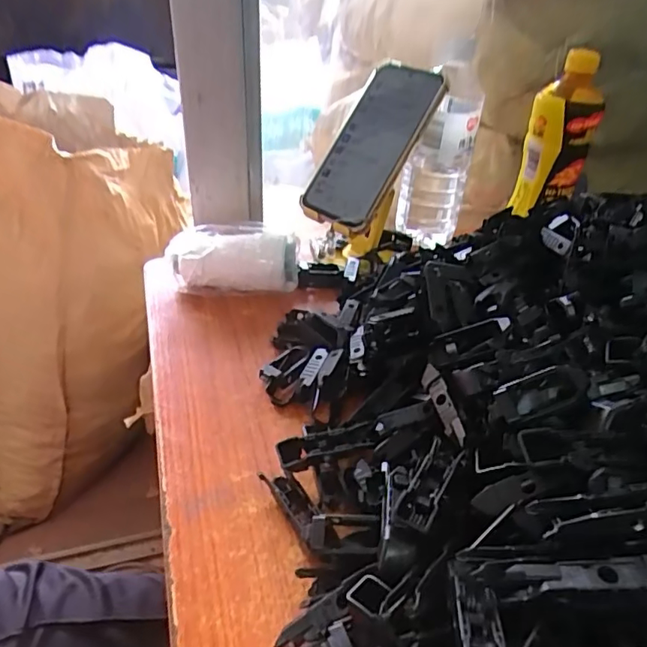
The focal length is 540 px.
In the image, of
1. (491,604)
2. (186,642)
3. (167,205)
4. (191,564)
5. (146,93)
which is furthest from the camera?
(146,93)

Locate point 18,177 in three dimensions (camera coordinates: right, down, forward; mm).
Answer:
(-406, -194, 714)

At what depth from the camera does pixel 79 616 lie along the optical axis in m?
0.381

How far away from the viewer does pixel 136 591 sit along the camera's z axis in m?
0.418

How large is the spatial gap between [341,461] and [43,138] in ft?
1.937

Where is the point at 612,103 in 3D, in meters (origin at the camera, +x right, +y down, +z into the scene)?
(0.382, -0.291, 0.710)

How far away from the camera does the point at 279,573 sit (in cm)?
29.8

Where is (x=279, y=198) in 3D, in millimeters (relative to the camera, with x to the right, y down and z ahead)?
(-103, -293, 1259)

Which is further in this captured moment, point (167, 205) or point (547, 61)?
point (167, 205)

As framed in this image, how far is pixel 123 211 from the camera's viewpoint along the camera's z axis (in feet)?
2.421

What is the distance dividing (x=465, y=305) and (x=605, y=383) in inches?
5.14

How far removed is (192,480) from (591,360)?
0.827ft

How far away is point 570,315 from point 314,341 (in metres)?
0.192

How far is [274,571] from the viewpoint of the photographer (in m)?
0.298

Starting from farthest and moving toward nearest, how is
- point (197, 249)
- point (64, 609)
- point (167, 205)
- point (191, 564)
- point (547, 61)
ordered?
point (167, 205) > point (547, 61) > point (197, 249) > point (64, 609) > point (191, 564)

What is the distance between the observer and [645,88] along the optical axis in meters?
0.710

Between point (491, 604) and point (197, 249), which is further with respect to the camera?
point (197, 249)

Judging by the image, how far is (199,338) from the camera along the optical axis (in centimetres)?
46.4

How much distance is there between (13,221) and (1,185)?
0.164ft

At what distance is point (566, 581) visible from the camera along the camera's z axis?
0.207m

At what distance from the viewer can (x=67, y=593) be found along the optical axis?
0.403 metres

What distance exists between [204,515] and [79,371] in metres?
0.585

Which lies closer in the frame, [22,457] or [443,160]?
[443,160]
